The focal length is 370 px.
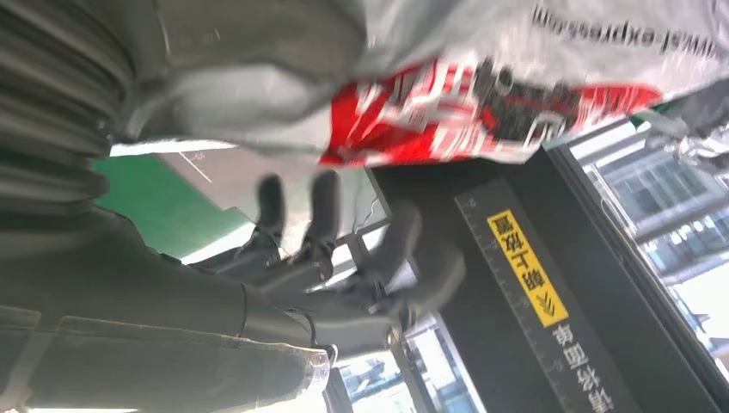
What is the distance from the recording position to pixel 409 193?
294mm

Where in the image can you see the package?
(516, 77)
